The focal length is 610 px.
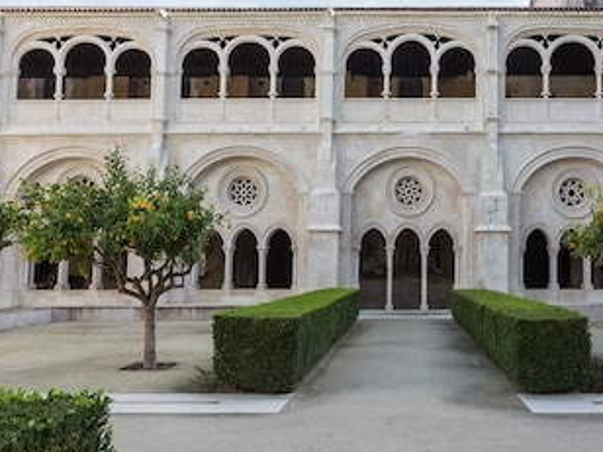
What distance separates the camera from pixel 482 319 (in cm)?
1274

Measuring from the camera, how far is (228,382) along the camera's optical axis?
1009cm

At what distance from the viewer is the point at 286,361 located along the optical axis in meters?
9.79

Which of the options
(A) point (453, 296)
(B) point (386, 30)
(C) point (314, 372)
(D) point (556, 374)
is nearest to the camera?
(D) point (556, 374)

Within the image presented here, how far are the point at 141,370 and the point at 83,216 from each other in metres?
3.08

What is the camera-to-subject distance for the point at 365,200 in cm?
2277

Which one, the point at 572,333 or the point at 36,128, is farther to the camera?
the point at 36,128

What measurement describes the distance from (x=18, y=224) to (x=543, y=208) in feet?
55.0

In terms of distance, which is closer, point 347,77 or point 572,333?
point 572,333

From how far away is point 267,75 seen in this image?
26.7 meters

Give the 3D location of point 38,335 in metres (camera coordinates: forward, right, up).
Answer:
(18.51, -7.23, -3.06)

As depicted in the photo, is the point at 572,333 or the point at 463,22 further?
the point at 463,22

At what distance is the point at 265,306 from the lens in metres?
12.0

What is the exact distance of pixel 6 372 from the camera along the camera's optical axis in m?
12.2

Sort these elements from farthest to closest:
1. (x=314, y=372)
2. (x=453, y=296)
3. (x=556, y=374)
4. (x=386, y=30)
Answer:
(x=386, y=30) → (x=453, y=296) → (x=314, y=372) → (x=556, y=374)

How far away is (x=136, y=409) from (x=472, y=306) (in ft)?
27.5

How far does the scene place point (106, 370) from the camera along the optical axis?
1220 cm

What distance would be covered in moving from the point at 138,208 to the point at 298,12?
14113mm

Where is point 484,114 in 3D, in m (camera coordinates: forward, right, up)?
(21.72, 6.85, 4.17)

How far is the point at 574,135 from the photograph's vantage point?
836 inches

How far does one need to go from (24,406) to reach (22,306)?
22.4m

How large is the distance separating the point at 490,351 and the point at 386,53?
14.1 metres

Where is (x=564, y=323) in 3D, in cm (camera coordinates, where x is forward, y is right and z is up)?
(897, 411, -153)
